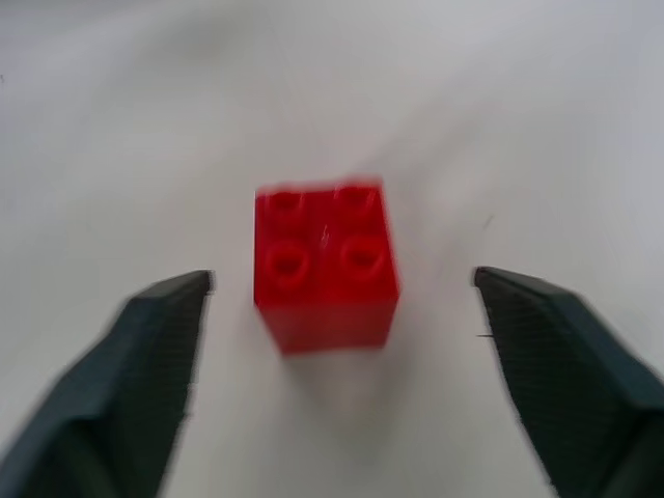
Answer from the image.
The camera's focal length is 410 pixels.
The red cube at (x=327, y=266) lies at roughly 9.9 centimeters from the camera.
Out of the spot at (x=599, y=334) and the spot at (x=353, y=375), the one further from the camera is the spot at (x=353, y=375).
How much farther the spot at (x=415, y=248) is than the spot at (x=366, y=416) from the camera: 2.2 centimeters.
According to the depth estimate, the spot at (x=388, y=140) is 16.4 centimeters from the camera.
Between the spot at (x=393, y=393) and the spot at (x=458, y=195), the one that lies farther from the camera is the spot at (x=458, y=195).
